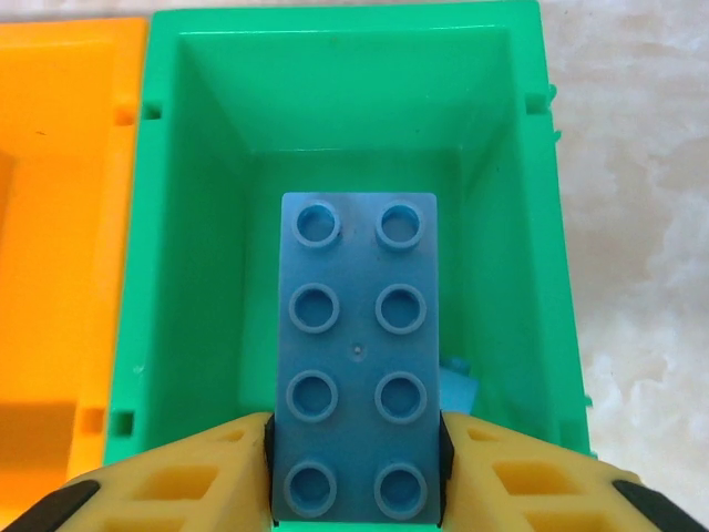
I need the distance from the fingertips to the studs-up blue brick at (356, 454). Answer in millimetres. Reply in plain English.

Measured at the fingertips, my distance to the studs-up blue brick at (356, 454) is 12 mm.

